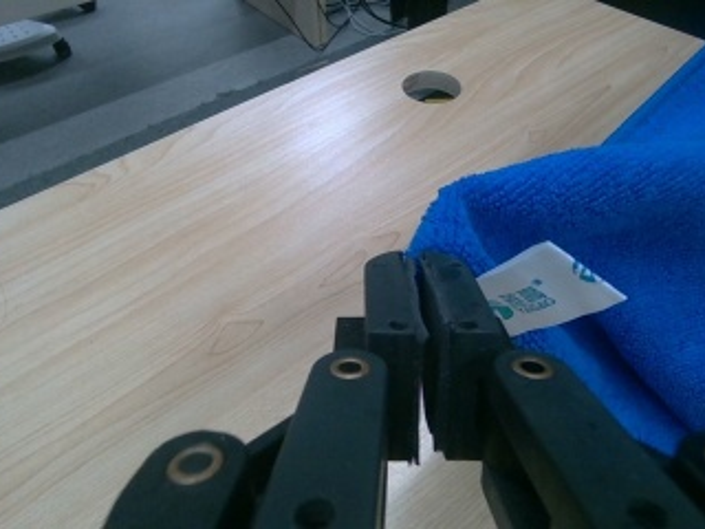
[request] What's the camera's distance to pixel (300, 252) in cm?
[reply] Roughly 28.9 cm.
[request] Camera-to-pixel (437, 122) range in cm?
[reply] Roughly 36.6 cm.
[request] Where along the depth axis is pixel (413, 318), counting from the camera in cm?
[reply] Roughly 8.4 cm.
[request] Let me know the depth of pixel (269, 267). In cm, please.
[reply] Roughly 28.3 cm.
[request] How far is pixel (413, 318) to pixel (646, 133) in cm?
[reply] Roughly 17.0 cm.
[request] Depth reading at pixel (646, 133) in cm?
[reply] Roughly 19.4 cm.
